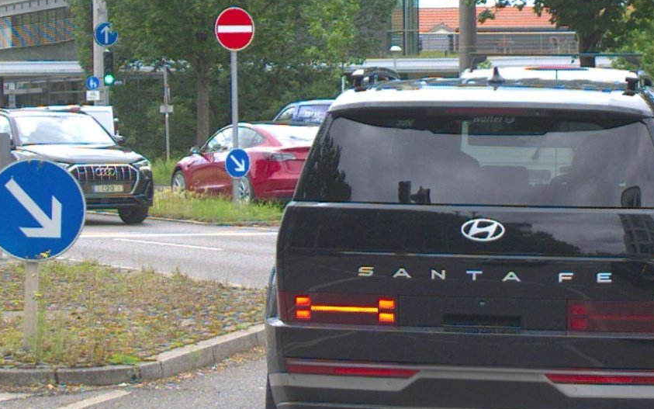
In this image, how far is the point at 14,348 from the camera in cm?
1636

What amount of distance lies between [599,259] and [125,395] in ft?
18.2

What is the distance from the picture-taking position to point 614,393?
32.3ft

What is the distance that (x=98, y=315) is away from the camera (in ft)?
63.2

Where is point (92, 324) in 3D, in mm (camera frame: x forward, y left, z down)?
(18703, 1651, 837)

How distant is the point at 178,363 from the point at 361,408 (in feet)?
19.4

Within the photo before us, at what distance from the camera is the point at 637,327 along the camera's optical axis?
9.82m

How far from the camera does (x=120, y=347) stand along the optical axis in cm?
1694

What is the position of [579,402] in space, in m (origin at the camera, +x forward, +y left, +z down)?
(9.76, -0.92, 0.71)

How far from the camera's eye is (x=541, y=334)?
979 centimetres

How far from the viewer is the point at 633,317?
979 centimetres

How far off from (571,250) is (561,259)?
85 millimetres

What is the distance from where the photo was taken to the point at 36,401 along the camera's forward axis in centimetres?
1461

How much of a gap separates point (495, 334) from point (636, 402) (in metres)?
0.57

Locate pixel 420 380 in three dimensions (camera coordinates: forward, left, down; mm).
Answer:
(9899, -348, 648)

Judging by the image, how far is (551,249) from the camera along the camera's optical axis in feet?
32.0

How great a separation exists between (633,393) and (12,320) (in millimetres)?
9547
